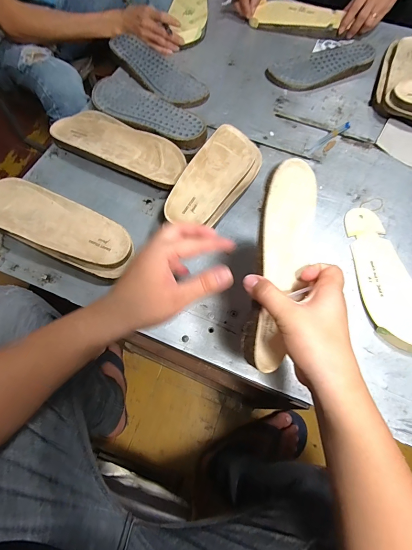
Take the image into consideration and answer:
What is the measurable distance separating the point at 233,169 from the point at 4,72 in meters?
0.719

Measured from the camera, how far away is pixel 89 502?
0.390 metres

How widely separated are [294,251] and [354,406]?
0.191m

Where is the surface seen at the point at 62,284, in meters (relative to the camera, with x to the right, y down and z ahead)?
(-0.235, 0.016, 0.480)

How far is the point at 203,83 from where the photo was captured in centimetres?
67.5

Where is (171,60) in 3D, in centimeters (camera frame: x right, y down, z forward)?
(-8.3, -52.0, 70.9)

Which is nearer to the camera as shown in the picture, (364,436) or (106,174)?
(364,436)

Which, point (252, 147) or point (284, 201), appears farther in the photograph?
point (252, 147)

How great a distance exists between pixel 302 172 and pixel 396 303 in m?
0.272

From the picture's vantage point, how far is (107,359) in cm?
80.0

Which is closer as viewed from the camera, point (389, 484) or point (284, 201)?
point (389, 484)

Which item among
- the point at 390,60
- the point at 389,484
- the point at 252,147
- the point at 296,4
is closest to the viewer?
the point at 389,484

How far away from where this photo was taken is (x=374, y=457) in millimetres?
249

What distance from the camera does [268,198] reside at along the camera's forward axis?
0.332 meters

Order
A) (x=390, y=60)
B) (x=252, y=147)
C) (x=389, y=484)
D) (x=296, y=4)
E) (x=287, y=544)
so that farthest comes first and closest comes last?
(x=296, y=4) → (x=390, y=60) → (x=252, y=147) → (x=287, y=544) → (x=389, y=484)

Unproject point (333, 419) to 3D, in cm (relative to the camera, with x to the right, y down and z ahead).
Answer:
(11.7, 13.2, 26.8)

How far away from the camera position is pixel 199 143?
55.9 centimetres

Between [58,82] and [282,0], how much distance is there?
647 millimetres

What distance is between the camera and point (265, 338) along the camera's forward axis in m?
0.354

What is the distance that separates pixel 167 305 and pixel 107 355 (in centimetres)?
57.9

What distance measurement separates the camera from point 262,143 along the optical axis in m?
0.615

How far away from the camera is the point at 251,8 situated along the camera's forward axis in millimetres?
753

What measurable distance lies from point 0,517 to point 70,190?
19.54 inches
